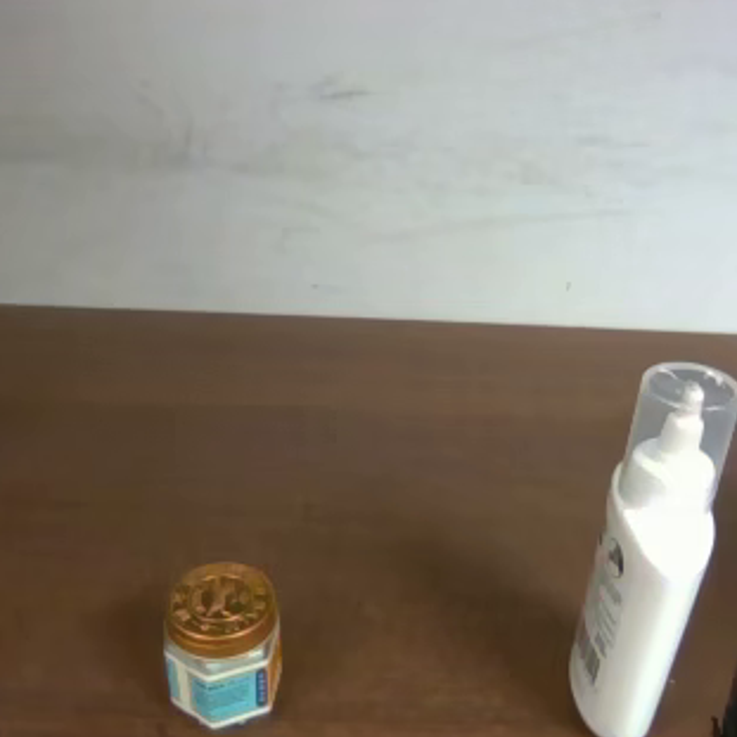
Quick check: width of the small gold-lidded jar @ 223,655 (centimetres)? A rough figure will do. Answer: 4 cm wide.
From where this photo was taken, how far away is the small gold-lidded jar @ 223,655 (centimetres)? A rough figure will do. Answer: Approximately 27 cm.
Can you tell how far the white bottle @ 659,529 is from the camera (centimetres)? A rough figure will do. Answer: 24 cm.
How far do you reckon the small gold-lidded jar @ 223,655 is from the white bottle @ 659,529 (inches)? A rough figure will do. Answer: I'd say 6 in.
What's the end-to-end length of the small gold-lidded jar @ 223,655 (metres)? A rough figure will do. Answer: Probably 0.06 m.
